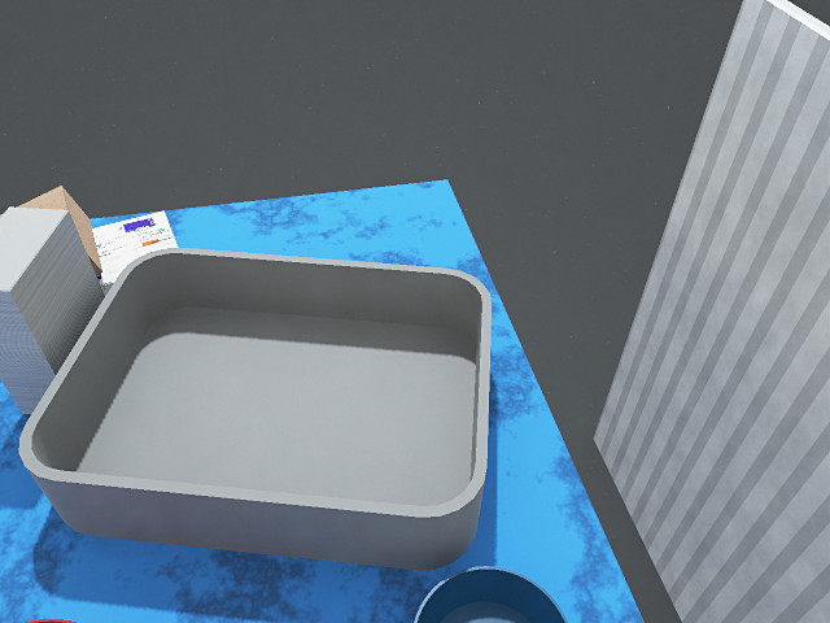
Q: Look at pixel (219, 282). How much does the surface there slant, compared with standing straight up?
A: around 0°
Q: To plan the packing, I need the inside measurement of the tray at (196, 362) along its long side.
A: around 0.281 m
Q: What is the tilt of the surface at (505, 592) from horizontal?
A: around 69°
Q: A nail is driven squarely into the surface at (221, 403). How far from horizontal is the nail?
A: around 90°
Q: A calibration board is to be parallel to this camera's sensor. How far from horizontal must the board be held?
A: around 46°
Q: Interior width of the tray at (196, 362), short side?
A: around 0.207 m
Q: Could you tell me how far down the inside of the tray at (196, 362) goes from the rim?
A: around 0.062 m
